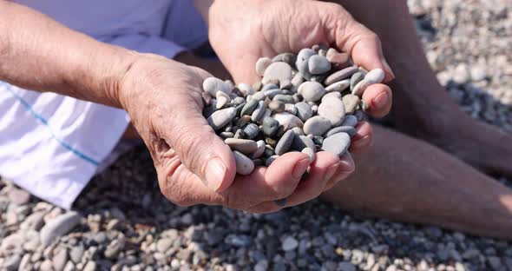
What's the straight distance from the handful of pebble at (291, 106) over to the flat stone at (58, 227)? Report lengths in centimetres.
Just about 20.3 centimeters.
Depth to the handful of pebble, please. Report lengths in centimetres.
49.9 centimeters from the camera.
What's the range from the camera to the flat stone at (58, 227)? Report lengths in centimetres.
The depth is 59.8 centimeters.
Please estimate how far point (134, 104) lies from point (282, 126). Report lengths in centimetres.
Straight line: 8.5 centimeters.
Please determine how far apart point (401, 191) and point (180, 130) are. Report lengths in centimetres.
Best guess: 21.2 centimeters.
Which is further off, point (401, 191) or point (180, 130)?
Point (401, 191) is farther.
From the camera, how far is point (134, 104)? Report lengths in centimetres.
About 48.7 centimeters.
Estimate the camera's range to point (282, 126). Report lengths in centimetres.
About 47.7 centimeters from the camera.
